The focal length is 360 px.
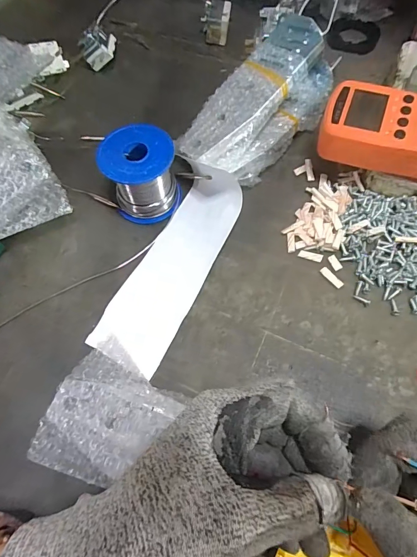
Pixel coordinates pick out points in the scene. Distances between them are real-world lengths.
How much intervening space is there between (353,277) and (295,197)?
0.094 meters

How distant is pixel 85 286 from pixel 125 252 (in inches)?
1.87

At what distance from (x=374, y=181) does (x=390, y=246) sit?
61 millimetres

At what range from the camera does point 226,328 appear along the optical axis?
0.959ft

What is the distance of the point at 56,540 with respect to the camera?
15.4cm

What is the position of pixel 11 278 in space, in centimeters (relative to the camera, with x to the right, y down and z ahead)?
(-17.4, 0.0, 31.6)

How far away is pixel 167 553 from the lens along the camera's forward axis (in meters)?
0.139

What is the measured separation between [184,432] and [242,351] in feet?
0.407

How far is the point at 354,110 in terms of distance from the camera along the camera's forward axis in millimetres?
297

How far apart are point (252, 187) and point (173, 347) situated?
6.81 inches

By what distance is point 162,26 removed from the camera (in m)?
0.456

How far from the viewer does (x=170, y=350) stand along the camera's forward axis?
11.21 inches

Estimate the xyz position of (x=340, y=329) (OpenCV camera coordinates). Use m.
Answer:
(0.108, 0.041, 0.290)

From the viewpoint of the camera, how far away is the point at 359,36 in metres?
0.425

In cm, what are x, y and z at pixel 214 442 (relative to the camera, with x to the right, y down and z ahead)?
(0.3, 7.6, 16.5)

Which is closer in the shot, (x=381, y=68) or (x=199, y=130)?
(x=199, y=130)

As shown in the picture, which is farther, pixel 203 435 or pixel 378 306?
pixel 378 306

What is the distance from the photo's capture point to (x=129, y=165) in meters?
0.291

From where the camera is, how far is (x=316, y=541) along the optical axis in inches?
6.77

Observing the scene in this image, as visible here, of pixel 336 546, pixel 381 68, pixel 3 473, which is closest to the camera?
pixel 336 546

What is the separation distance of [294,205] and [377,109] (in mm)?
102

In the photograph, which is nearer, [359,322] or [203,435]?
[203,435]

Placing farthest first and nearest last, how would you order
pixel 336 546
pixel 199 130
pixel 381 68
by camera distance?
pixel 381 68 → pixel 199 130 → pixel 336 546
